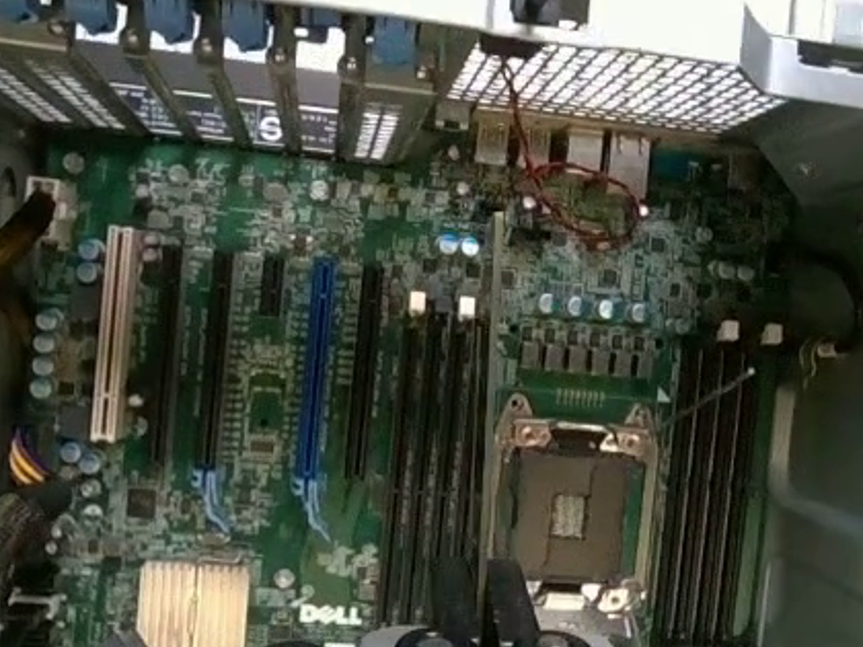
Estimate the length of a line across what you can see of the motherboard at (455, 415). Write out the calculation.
Real span: about 31.2 cm
Opposite edges: (23, 415), (753, 415)
Span in the image = 753 - 23 = 730 px
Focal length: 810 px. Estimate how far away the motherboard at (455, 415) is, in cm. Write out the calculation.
Depth = focal length * real span / span in the image = 810 * 31.2 / 730 = 34.6 cm
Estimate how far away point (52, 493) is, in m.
0.274
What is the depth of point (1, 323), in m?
0.314
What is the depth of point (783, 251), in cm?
36.2
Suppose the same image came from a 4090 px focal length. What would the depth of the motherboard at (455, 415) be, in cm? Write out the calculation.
Depth = focal length * real span / span in the image = 4090 * 31.2 / 730 = 174.8 cm
